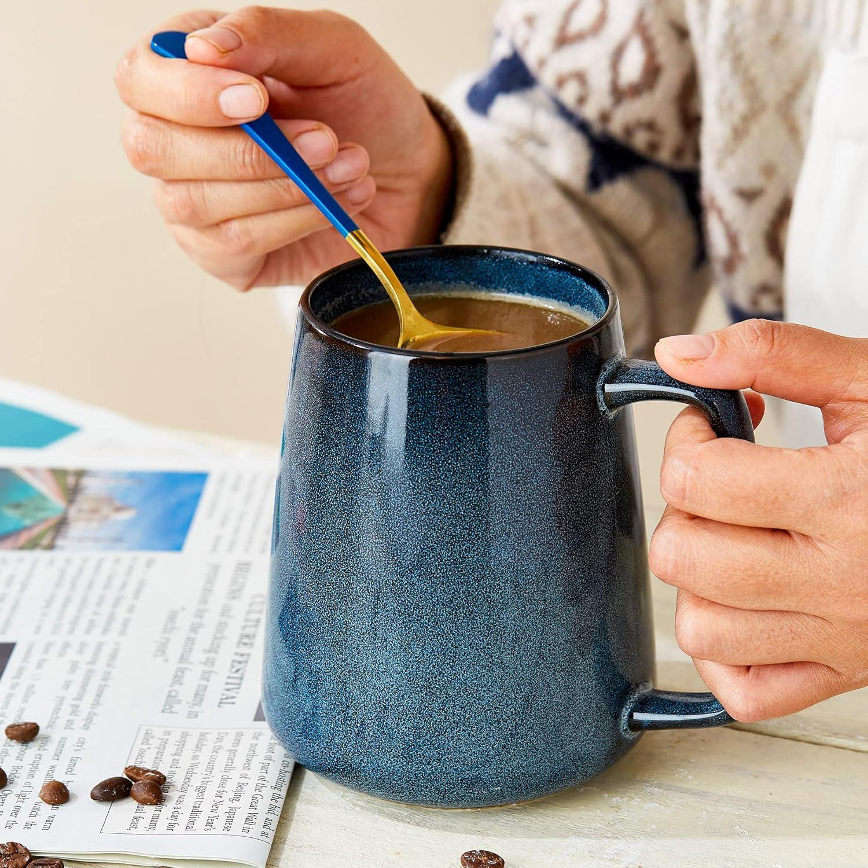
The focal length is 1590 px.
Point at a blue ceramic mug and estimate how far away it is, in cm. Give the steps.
Location: (468, 546)
Edges: (459, 806), (477, 251)
Apparent size = sqrt((477 - 459)^2 + (806 - 251)^2) = 555 px
True size: about 13.4 cm
Depth = focal length * true size / apparent size = 1590 * 13.4 / 555 = 38.4 cm
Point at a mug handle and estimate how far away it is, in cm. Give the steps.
Location: (723, 425)
Edges: (658, 364), (676, 727)
Apparent size = sqrt((676 - 658)^2 + (727 - 364)^2) = 363 px
True size: about 8.6 cm
Depth = focal length * true size / apparent size = 1590 * 8.6 / 363 = 37.7 cm
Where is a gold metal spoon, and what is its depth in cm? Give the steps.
Location: (328, 208)
Edges: (166, 30), (440, 335)
Apparent size = sqrt((440 - 166)^2 + (335 - 30)^2) = 410 px
True size: about 12.0 cm
Depth = focal length * true size / apparent size = 1590 * 12.0 / 410 = 46.5 cm
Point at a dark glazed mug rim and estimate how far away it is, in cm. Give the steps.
Location: (460, 249)
Edges: (298, 304), (616, 296)
Apparent size = sqrt((616 - 298)^2 + (304 - 296)^2) = 318 px
True size: about 8.1 cm
Depth = focal length * true size / apparent size = 1590 * 8.1 / 318 = 40.5 cm
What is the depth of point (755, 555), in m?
0.373
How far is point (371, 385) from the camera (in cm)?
37.0
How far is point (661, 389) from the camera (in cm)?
37.6
